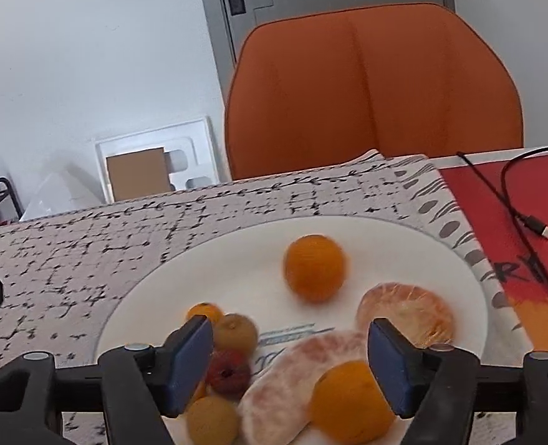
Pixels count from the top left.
In this photo, of the point at (359,282) and the point at (325,70), the one closer to the camera is the point at (359,282).
A string stretched from the point at (359,282) to the point at (452,215) would measure 0.106 m.
Measured from the camera, the closer of the point at (182,257) and the point at (46,43) is the point at (182,257).
